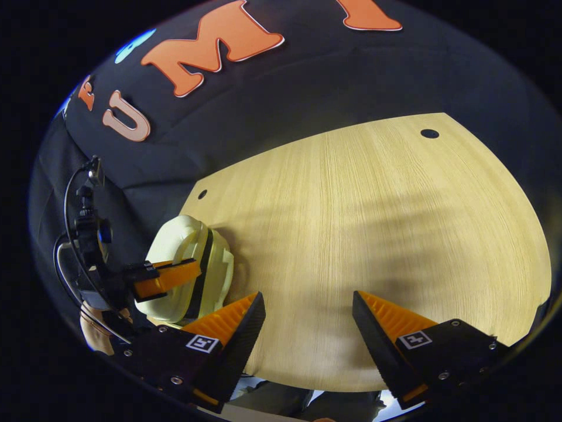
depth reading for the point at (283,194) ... 51.1 centimetres
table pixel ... (395,223)
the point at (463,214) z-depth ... 23.7 centimetres
